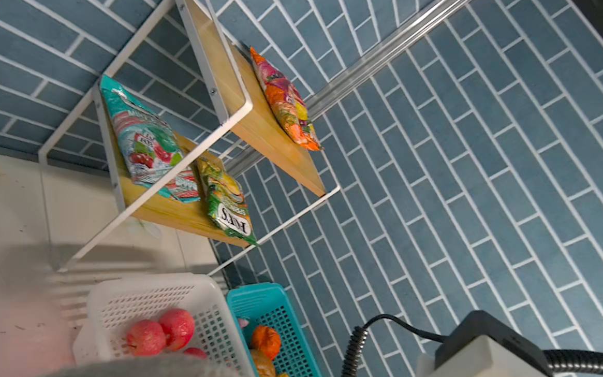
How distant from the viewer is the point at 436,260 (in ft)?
2.46

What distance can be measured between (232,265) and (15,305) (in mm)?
557

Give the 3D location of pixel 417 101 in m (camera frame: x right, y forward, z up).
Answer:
(0.241, 0.814, 0.164)

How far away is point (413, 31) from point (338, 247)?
45.7 cm

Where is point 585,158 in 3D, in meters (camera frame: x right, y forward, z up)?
(0.495, 0.693, 0.040)

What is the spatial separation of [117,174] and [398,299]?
611mm

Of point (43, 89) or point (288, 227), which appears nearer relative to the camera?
point (43, 89)

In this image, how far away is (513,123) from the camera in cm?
74.2

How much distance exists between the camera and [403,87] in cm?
82.9

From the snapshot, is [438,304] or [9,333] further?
[438,304]

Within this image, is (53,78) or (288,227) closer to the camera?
(53,78)

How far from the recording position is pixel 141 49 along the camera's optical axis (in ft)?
1.66

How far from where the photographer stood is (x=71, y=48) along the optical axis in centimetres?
44.8

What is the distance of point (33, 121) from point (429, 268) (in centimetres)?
76.1

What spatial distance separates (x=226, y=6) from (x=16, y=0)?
25.5cm

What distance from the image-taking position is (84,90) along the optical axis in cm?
50.7

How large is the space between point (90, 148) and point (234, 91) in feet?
1.20

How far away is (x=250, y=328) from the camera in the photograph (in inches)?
31.53

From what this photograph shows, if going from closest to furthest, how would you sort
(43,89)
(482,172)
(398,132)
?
(43,89)
(482,172)
(398,132)

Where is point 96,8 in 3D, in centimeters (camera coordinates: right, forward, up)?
(-25.1, 43.1, 20.0)

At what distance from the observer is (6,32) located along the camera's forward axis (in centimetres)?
39.5

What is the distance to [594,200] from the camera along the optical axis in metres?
0.68

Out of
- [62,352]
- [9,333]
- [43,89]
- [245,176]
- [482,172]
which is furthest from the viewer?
[245,176]
